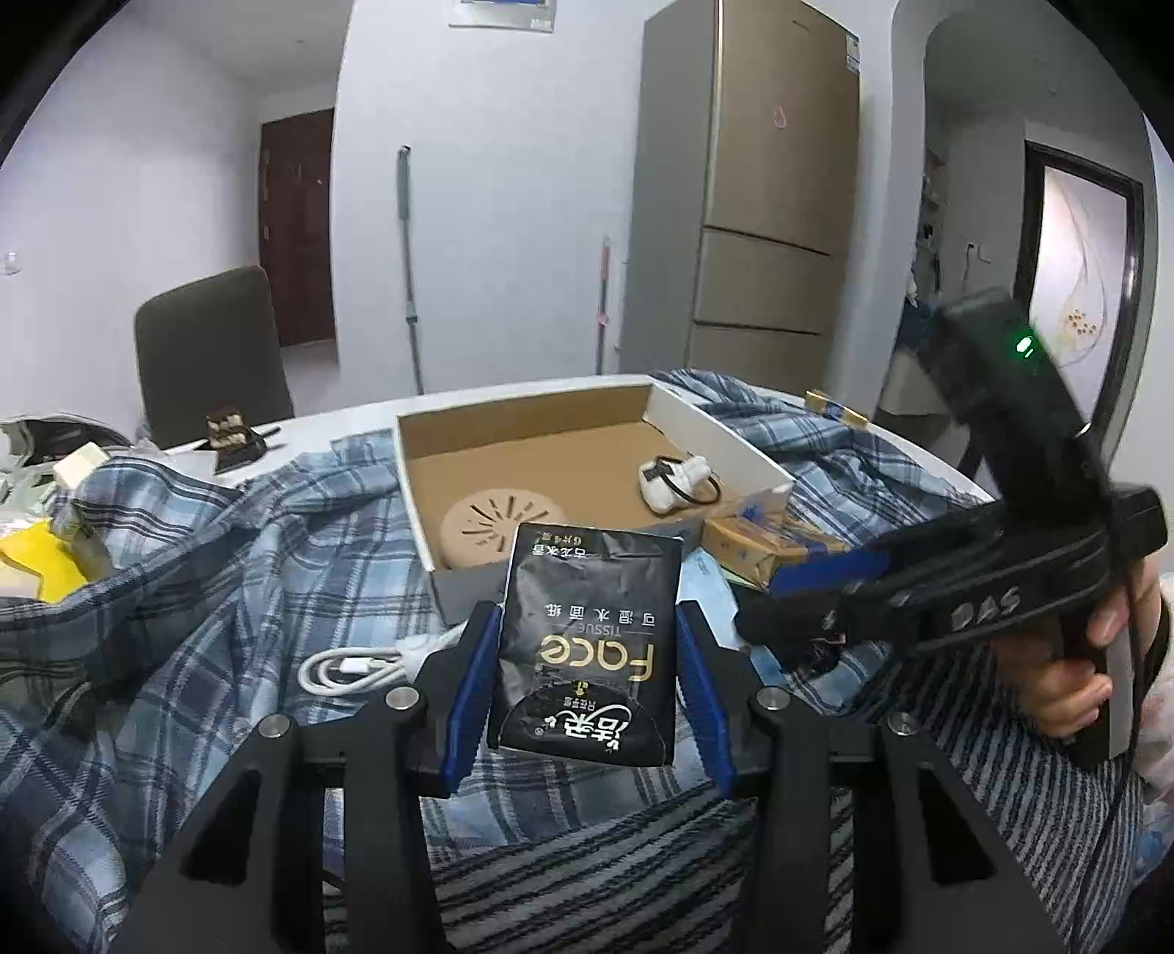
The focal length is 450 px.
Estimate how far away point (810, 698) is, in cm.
18.6
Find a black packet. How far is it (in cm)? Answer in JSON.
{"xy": [588, 624], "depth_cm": 11.3}
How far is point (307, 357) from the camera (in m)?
3.110
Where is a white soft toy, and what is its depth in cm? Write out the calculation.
Location: (670, 481)
Edges: (640, 491), (712, 473)
Size in pixels = sqrt((712 - 640)^2 + (491 - 473)^2) = 74 px
True size: about 5.2 cm
Depth = focal length * true size / size in pixels = 450 * 5.2 / 74 = 31.6 cm
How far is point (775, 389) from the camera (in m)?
1.232
